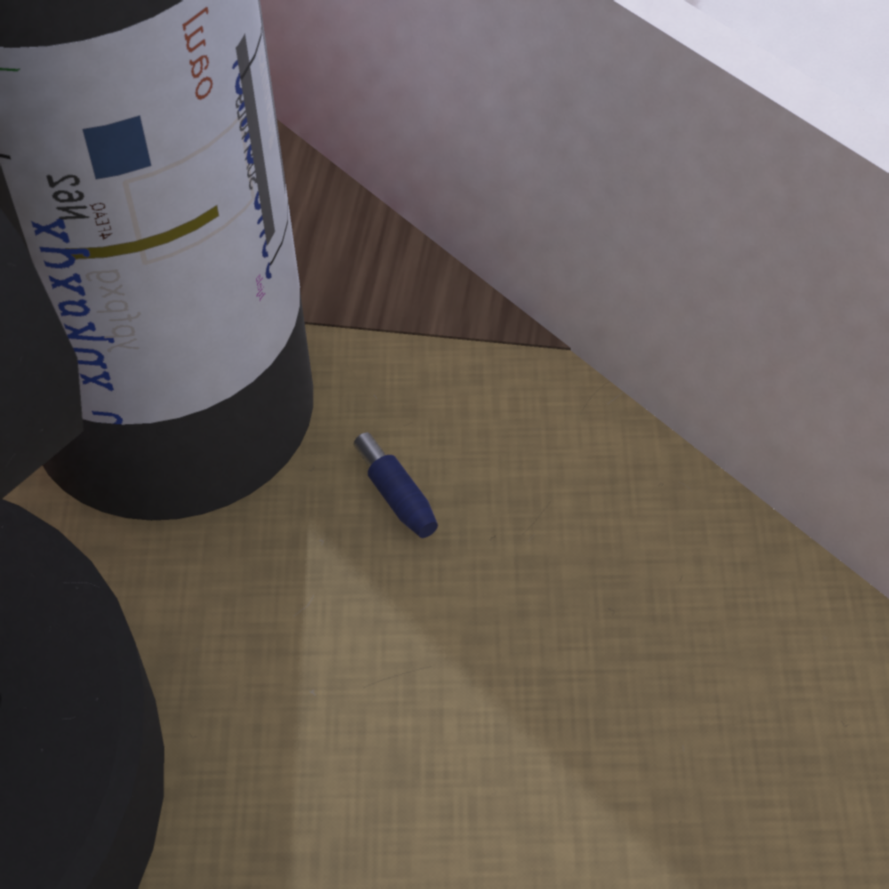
Of the plug near <396, 487> and point <698, 123>, nearest the camera position is point <698, 123>.
Measured from the camera, point <632, 350> is 416 mm away.
Seen from the camera, point <737, 236> lies at a depth of 356 mm.
The segment joining point <440, 157> and the plug near <396, 487> has a length of 95 mm.
Taking depth into account, point <447, 203> and point <189, 220> are 127 mm apart.
From the lens, point <447, 203> is about 447 mm away.
